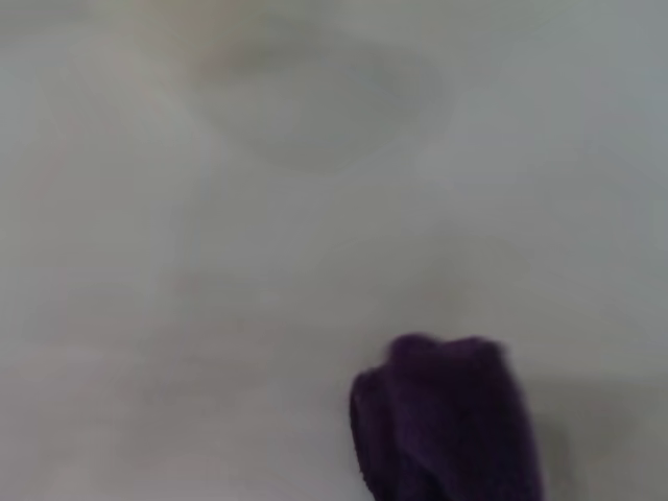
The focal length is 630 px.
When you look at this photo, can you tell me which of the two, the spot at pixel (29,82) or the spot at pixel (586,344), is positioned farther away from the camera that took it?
I think the spot at pixel (29,82).
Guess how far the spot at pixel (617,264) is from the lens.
Depth: 23.3 cm.
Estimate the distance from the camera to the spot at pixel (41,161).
Approximately 26.1 cm.
